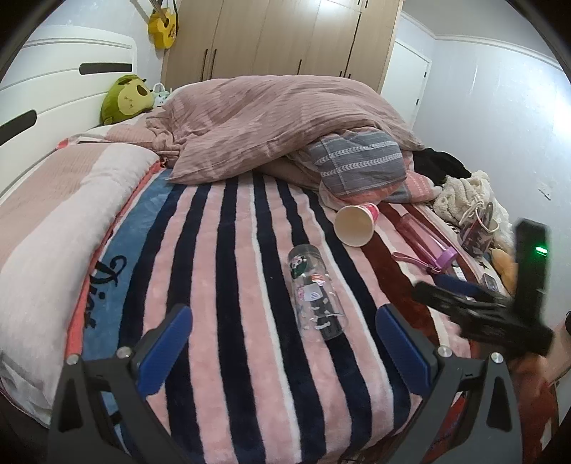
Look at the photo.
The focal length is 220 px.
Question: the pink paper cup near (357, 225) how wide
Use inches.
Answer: About 3.2 inches.

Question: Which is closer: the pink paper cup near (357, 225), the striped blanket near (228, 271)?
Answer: The striped blanket.

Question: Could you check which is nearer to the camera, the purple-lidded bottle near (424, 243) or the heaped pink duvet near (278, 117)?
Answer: The purple-lidded bottle.

